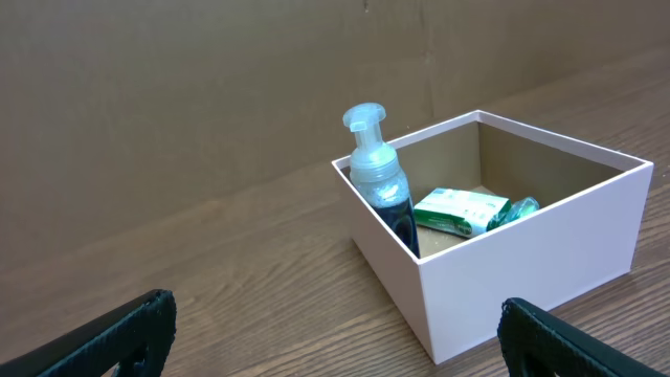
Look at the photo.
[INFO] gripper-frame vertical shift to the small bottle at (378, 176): down 4.2 centimetres
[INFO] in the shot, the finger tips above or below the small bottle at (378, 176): below
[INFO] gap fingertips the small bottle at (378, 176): 19.6 centimetres
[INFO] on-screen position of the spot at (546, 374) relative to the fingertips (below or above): below
